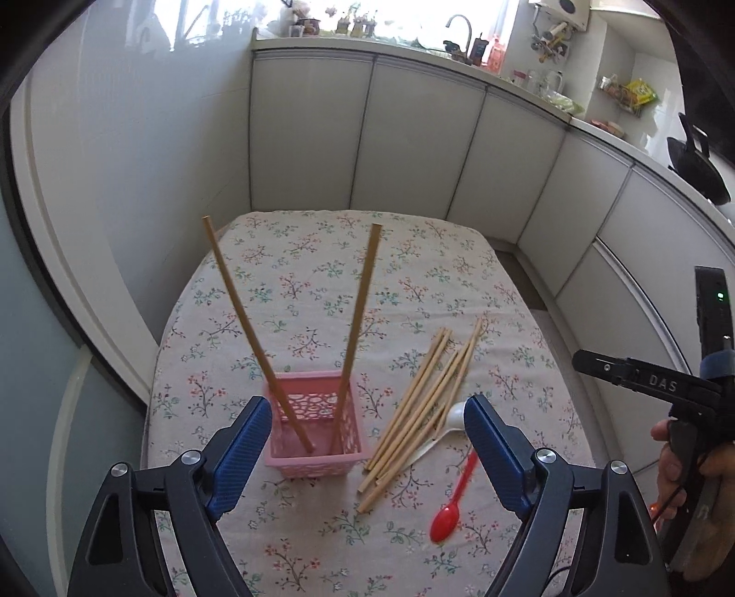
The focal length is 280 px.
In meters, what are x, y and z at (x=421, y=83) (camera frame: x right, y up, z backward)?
(0.173, 0.790, -0.675)

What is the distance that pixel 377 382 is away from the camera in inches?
13.56

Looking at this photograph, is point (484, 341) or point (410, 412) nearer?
point (410, 412)

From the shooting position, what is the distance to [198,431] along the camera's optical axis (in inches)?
10.10

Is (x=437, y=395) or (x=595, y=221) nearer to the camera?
(x=437, y=395)

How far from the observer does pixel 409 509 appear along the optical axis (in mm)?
248

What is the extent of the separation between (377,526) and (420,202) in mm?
1074

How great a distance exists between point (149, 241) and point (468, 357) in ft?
1.923

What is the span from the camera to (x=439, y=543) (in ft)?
0.737

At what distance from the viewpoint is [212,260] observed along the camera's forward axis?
419mm

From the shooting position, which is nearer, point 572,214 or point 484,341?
point 484,341

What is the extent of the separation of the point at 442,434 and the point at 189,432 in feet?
0.962

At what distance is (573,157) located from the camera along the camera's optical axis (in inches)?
29.43

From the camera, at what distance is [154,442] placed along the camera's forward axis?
8.96 inches

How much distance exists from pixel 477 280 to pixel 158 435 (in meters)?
0.572

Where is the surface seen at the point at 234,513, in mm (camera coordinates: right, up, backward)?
(-134, -190, -212)

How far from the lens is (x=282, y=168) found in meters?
0.895

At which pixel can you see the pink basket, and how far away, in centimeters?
(316, 429), 28.9 centimeters
